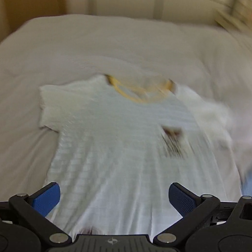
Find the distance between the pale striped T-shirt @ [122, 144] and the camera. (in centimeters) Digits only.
52.3
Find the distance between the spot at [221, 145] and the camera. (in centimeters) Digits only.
55.5
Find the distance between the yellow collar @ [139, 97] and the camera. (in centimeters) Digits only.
66.2
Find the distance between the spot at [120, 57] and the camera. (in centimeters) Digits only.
81.6
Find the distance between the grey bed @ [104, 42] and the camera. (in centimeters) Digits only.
89.3
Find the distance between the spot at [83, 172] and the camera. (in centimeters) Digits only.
44.8
